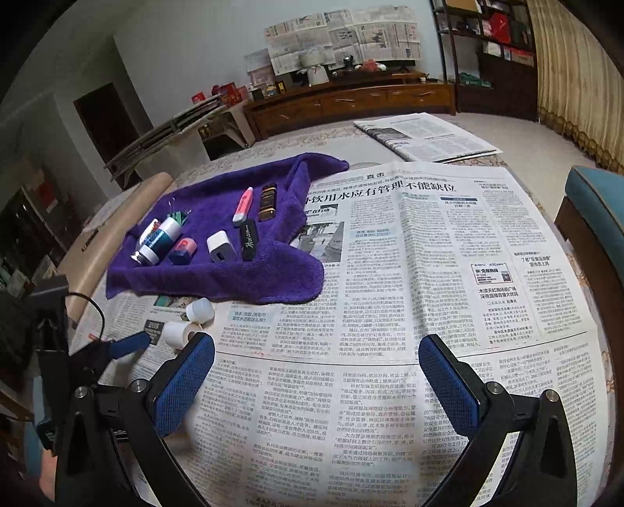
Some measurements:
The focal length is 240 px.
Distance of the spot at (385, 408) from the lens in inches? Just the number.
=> 5.2
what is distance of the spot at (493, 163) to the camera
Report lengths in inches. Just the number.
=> 10.6
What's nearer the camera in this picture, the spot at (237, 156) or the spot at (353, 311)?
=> spot at (353, 311)
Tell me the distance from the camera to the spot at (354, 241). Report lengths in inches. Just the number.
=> 9.2
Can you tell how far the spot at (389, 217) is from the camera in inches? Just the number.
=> 9.6
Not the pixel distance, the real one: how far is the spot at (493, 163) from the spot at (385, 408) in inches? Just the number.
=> 14.4
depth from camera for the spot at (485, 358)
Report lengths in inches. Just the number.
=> 5.0
